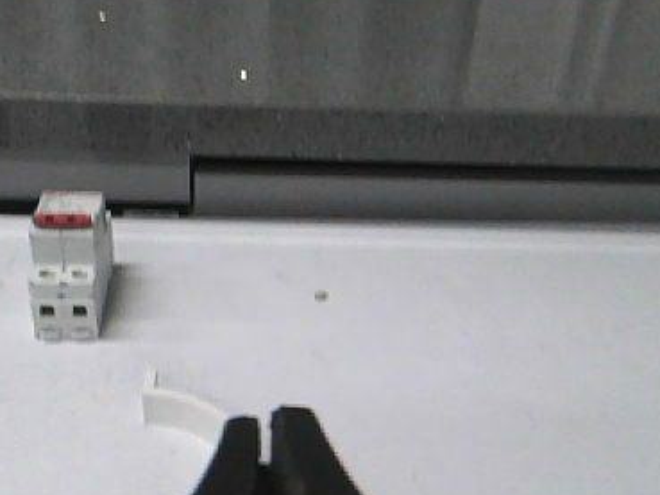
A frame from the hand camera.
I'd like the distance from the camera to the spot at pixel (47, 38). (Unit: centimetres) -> 62cm from the camera.
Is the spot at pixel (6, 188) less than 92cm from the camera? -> Yep
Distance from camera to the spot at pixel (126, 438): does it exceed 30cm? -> Yep
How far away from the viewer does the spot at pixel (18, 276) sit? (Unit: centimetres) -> About 54cm from the camera.
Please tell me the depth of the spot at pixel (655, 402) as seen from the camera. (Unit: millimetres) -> About 490mm from the camera.
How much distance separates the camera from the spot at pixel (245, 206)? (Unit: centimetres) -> About 61cm from the camera.
